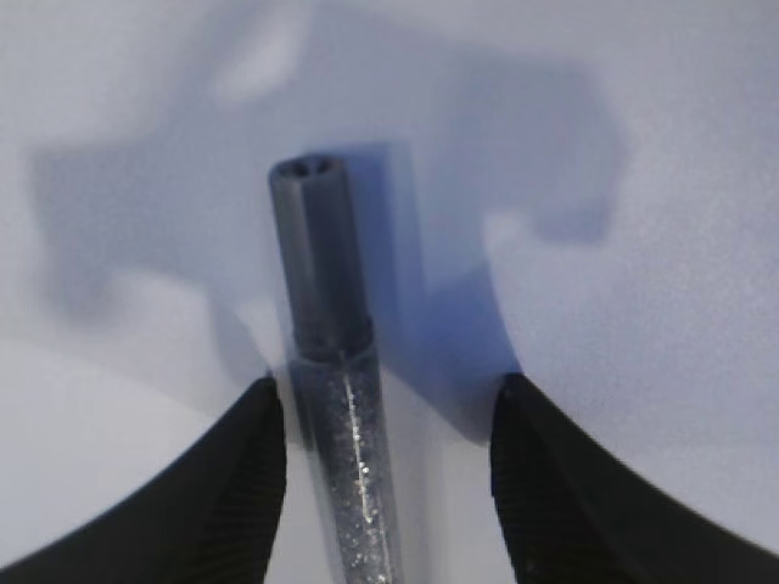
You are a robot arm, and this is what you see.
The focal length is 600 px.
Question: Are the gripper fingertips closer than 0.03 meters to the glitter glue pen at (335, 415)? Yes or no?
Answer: yes

